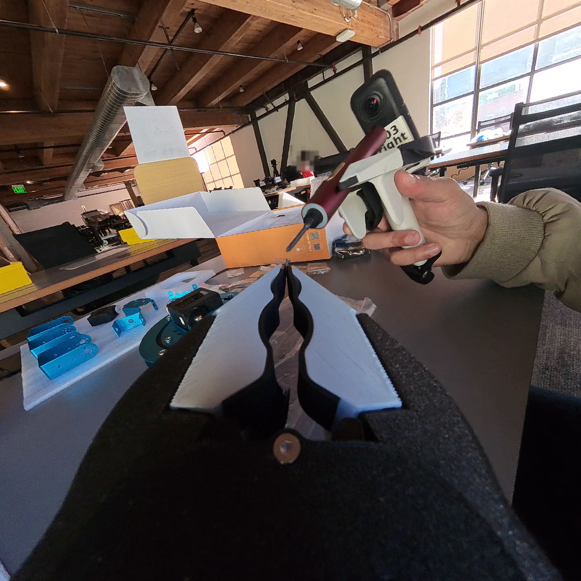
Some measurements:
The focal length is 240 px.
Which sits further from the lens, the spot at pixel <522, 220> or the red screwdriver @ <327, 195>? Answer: spot at pixel <522, 220>
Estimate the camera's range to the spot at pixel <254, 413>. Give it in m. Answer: 0.071
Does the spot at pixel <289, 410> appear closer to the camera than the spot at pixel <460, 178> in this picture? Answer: Yes
